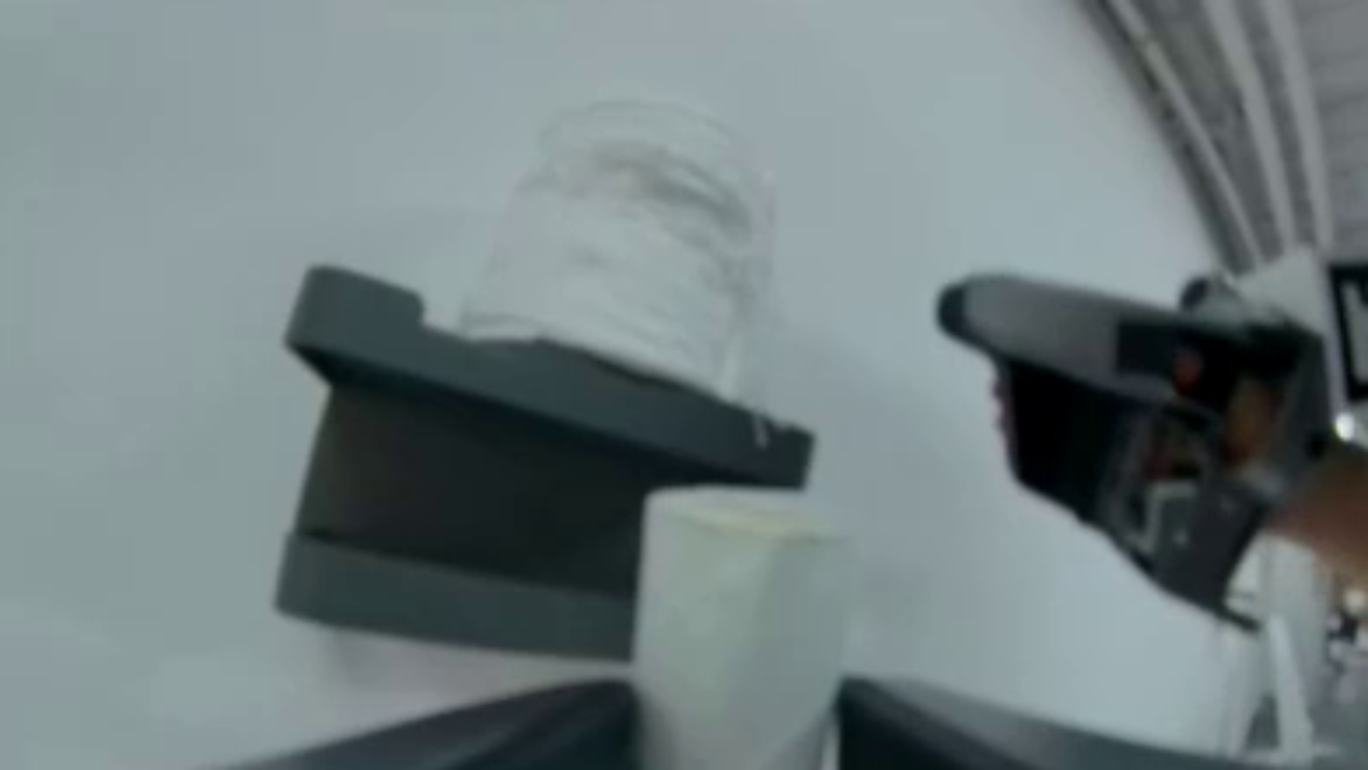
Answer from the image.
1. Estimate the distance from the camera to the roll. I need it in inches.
approx. 6.0in
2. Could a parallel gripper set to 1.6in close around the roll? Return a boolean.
false
